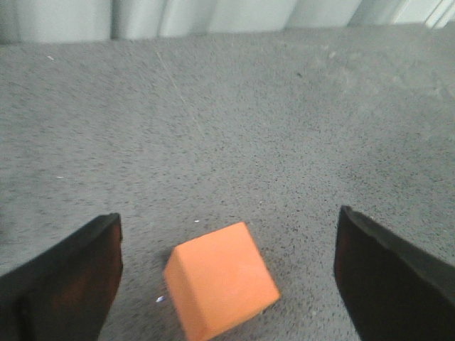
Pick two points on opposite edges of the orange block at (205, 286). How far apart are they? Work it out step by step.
Actual size: about 7.9 cm
Endpoints: (174, 302), (262, 258)
Size in pixels = sqrt((262 - 174)^2 + (302 - 258)^2) = 98 px
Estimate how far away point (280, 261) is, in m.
0.336
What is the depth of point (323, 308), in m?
0.319
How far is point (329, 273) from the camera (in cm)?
34.3
